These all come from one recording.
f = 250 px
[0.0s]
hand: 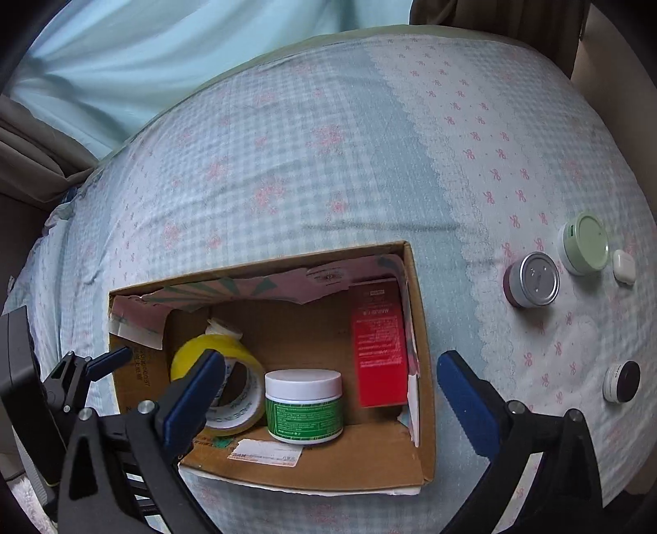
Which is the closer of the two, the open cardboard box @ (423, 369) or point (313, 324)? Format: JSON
{"result": "open cardboard box @ (423, 369)"}
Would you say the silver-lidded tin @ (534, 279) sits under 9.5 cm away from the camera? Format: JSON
{"result": false}
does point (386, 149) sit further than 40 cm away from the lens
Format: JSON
{"result": false}
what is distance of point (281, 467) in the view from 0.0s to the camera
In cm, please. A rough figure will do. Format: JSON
{"result_cm": 16}
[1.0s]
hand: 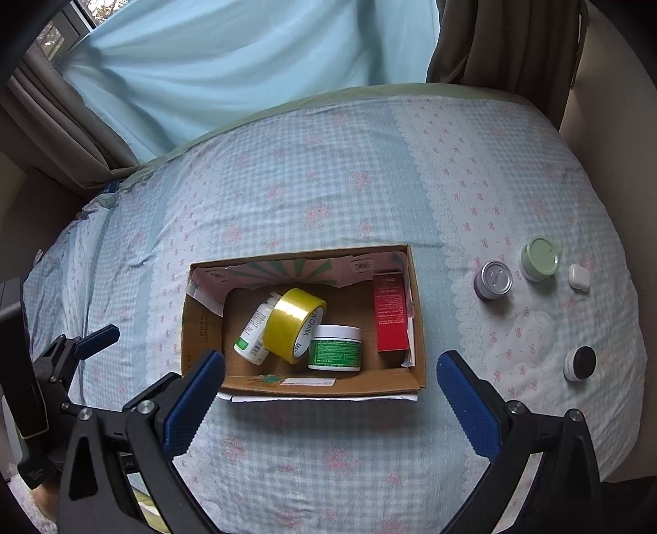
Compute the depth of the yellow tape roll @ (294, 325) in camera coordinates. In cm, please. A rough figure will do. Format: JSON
{"result_cm": 29}
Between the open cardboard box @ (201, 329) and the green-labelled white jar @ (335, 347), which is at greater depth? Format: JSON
{"result": "open cardboard box"}
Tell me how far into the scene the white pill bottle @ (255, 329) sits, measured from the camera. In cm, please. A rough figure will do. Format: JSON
{"result_cm": 35}
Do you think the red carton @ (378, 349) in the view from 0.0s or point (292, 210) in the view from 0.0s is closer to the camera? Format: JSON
{"result": "red carton @ (378, 349) in the view from 0.0s"}
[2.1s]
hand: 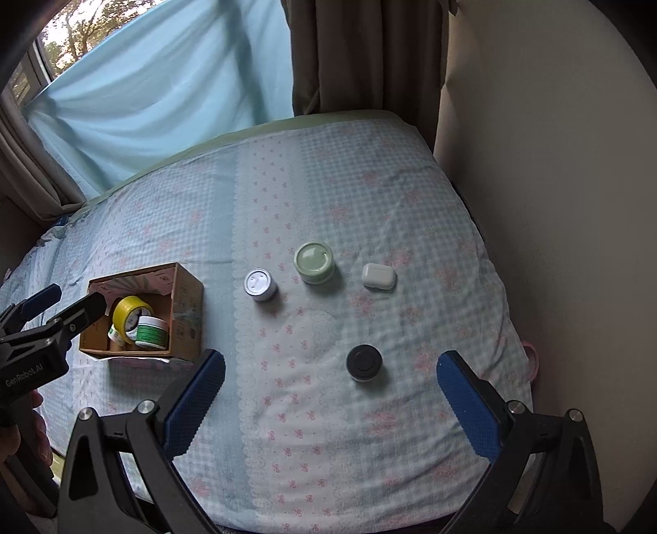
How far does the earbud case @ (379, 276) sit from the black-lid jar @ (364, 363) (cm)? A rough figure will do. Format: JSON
{"result_cm": 15}
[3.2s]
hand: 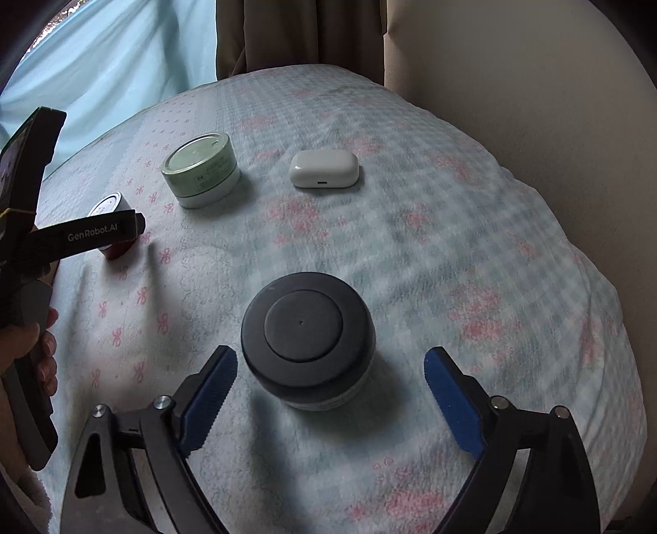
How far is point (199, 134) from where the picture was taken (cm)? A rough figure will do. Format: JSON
{"result_cm": 27}
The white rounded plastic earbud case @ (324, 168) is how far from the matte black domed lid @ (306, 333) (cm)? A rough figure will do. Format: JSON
{"result_cm": 15}
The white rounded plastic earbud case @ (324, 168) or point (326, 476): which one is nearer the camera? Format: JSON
{"result": "point (326, 476)"}
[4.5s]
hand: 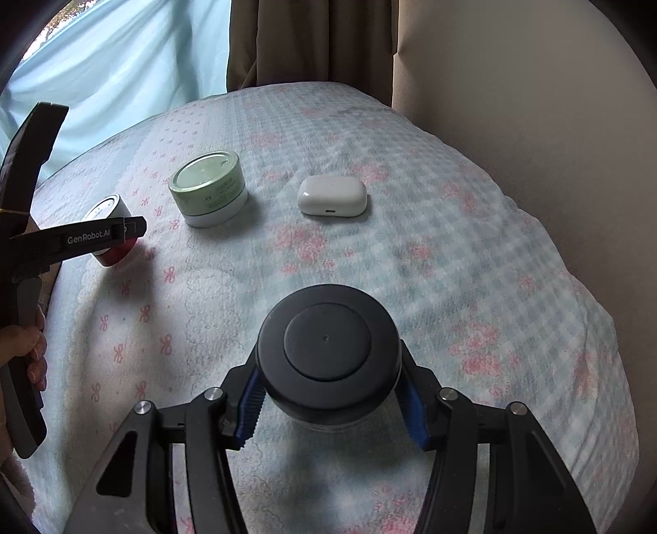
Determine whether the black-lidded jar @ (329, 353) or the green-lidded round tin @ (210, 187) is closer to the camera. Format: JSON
{"result": "black-lidded jar"}
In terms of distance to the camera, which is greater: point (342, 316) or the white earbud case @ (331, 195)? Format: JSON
{"result": "white earbud case @ (331, 195)"}
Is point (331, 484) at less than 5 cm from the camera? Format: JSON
{"result": false}
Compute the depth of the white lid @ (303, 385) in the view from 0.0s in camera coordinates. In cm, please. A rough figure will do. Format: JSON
{"result_cm": 18}
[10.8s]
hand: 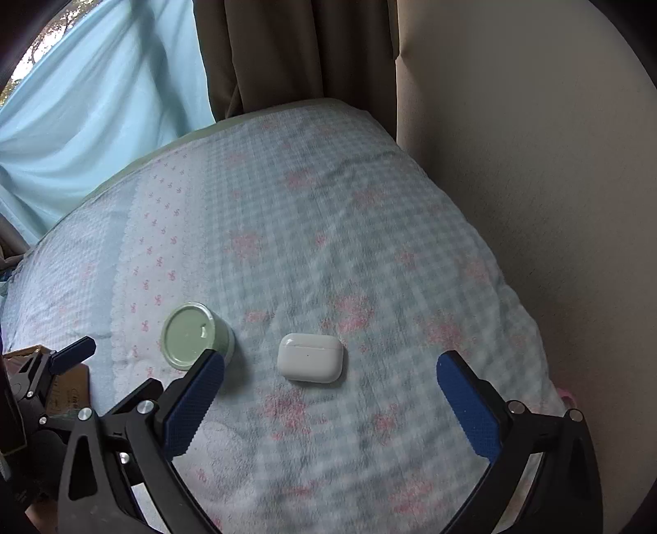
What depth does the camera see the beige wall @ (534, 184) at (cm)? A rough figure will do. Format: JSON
{"result_cm": 27}
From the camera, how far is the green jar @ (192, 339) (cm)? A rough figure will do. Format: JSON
{"result_cm": 21}
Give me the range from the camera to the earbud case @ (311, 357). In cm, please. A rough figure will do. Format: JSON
{"result_cm": 21}
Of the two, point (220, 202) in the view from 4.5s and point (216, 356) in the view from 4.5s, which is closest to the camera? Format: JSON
{"result": "point (216, 356) in the view from 4.5s"}
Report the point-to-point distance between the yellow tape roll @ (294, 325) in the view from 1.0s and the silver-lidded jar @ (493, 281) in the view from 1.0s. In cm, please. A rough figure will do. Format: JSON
{"result_cm": 28}
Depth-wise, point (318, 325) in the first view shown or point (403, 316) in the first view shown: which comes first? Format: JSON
{"result": "point (403, 316) in the first view shown"}
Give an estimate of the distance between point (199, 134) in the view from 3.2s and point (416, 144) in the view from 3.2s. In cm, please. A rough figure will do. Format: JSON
{"result_cm": 28}
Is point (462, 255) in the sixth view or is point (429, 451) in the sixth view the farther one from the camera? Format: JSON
{"result": "point (462, 255) in the sixth view"}
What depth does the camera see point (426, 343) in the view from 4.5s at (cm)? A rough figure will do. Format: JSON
{"result_cm": 14}
